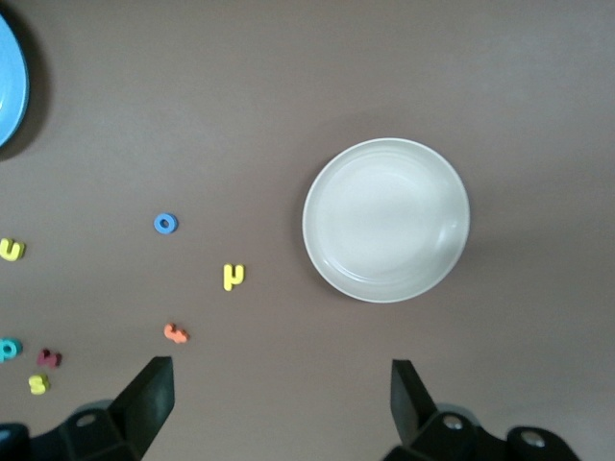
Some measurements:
What's the camera's distance to pixel (24, 84)? Round it.
41 cm
What's the camera's distance to pixel (529, 350)? Round it.
50 cm
What's the camera's distance to pixel (542, 350)? Round it.
50 cm
What's the camera's distance to pixel (248, 289)? Round it.
48 cm
What's the camera's distance to pixel (436, 90)? Round it.
44 cm
